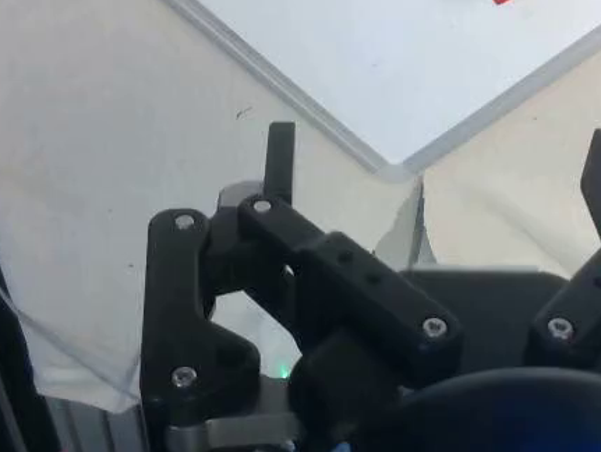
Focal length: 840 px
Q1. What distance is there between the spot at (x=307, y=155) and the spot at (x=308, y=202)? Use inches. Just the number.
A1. 2.0

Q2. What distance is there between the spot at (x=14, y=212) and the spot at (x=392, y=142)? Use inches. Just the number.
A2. 13.2

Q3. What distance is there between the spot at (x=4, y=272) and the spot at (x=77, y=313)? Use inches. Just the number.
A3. 3.1

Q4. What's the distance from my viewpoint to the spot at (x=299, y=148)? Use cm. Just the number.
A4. 67.6

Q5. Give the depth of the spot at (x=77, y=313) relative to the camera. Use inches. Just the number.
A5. 33.4

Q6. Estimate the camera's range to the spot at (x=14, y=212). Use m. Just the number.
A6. 0.751

